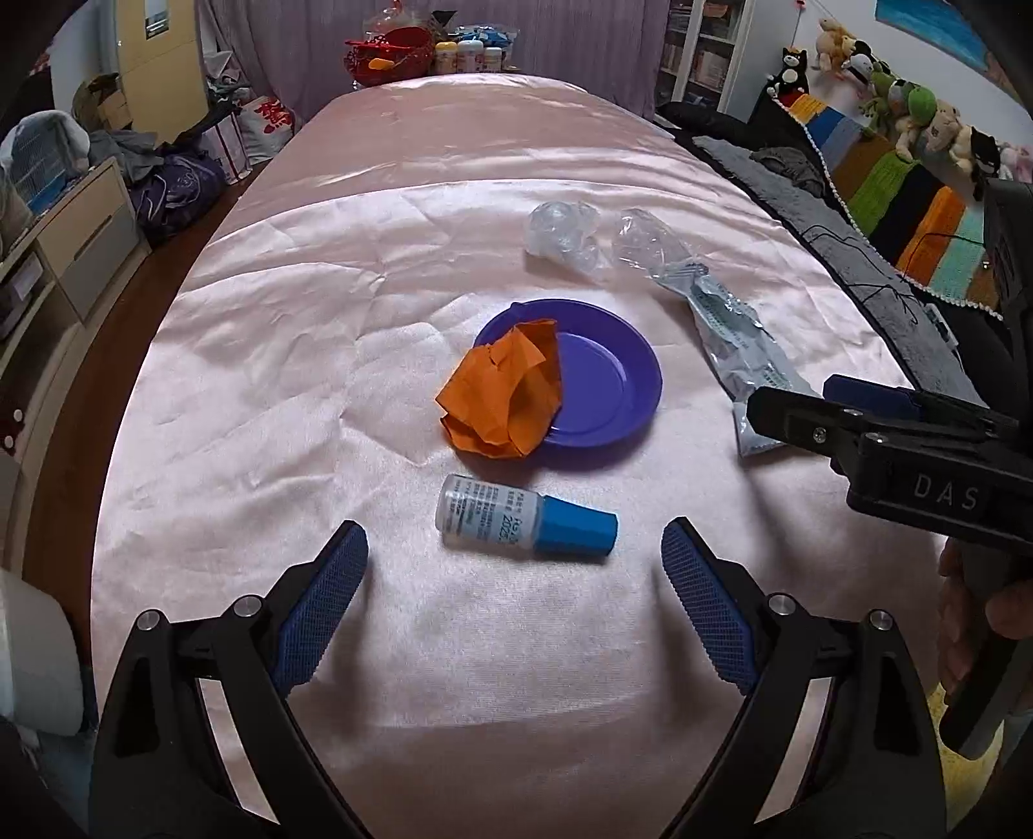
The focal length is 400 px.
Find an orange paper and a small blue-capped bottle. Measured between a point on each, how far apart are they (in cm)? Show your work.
Orange paper: pixel (503, 394), depth ≈ 12.4 cm
Small blue-capped bottle: pixel (475, 511), depth ≈ 11.6 cm
Difference across the image ≈ 3.6 cm
Depth difference = 12.4 - 11.6 = 0.8 cm
Distance = sqrt(difference across the image^2 + depth difference^2) = sqrt(3.6^2 + 0.8^2) = 3.7 cm
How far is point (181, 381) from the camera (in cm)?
15.3
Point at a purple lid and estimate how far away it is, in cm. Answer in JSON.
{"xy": [607, 365], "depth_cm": 17.4}
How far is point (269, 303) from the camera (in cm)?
18.6
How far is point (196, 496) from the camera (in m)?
0.123
